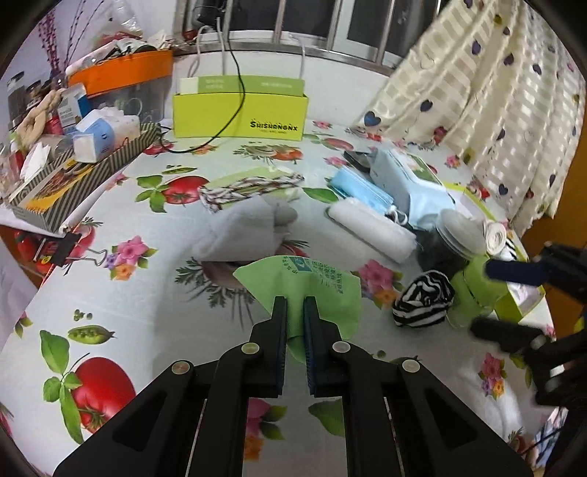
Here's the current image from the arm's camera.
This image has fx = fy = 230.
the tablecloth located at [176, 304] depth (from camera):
15.8 cm
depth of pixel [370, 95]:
49.5 cm
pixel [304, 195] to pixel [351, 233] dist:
8.2 cm
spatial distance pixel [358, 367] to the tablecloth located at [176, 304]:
14.6 cm
